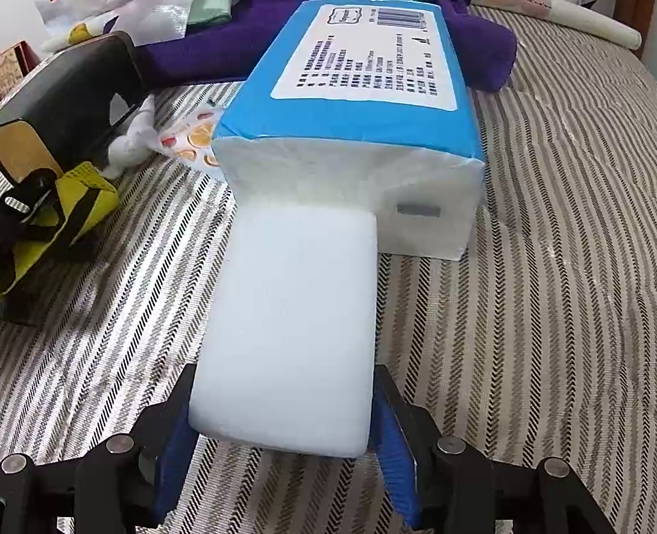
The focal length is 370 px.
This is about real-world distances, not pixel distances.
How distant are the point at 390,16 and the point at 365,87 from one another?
3.26 inches

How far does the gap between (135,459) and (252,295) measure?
2.39 inches

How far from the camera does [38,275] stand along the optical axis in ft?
0.53

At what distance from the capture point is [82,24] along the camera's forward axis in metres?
0.39

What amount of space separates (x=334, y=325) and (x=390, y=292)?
0.136ft

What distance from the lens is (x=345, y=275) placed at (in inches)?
4.60

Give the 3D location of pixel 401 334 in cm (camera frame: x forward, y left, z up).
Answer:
(13.3, -2.7, -2.5)

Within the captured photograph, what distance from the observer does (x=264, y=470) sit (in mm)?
110

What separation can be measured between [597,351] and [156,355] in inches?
7.11

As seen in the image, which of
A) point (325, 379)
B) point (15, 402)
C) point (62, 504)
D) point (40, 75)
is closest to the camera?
point (62, 504)

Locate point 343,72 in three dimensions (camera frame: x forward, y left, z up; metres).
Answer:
(0.125, -0.007, 0.072)

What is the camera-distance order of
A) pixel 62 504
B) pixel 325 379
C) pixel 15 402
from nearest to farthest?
pixel 62 504
pixel 325 379
pixel 15 402

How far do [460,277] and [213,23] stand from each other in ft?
1.16

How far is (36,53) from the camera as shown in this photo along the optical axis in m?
0.59

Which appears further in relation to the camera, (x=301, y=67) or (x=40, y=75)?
(x=40, y=75)

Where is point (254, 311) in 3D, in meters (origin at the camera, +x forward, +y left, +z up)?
(0.110, 0.022, -0.013)

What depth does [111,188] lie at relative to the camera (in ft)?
0.56

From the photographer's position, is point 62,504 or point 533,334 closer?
point 62,504

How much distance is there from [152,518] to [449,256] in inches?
5.22

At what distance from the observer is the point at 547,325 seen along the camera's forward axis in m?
0.13

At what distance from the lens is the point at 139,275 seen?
156mm

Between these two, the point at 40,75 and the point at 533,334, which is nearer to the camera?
the point at 533,334

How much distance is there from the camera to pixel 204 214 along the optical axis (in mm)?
171
